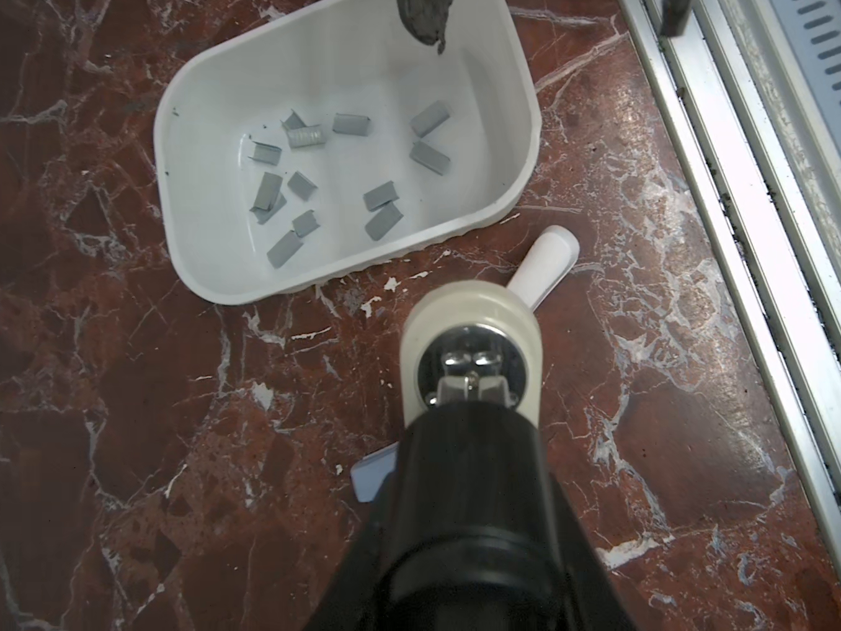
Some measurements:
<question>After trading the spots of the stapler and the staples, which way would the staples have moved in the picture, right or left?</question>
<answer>right</answer>
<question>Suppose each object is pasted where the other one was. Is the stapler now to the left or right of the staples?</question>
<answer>left</answer>
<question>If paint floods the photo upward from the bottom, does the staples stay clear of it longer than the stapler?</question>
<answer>yes</answer>
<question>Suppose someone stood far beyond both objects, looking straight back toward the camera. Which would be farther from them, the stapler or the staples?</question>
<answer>the stapler</answer>
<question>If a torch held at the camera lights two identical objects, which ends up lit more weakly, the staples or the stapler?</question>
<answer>the staples</answer>
